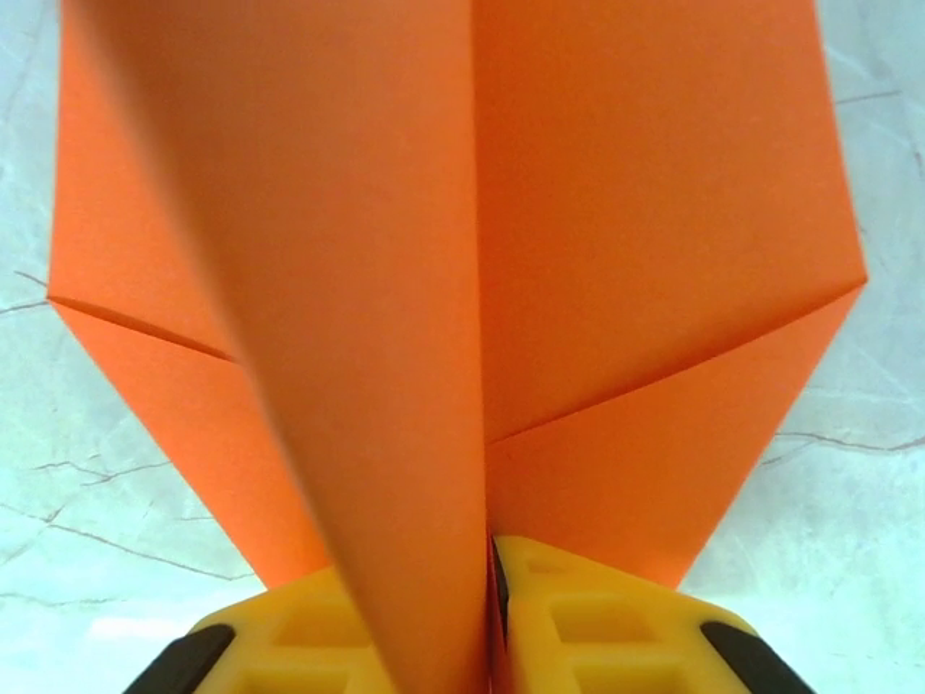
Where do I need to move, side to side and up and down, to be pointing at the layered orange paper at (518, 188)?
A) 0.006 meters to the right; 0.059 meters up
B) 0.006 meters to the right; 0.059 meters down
A)
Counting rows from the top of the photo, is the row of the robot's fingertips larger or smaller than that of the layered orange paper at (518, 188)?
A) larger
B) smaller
A)
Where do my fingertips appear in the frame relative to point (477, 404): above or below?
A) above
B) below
B)
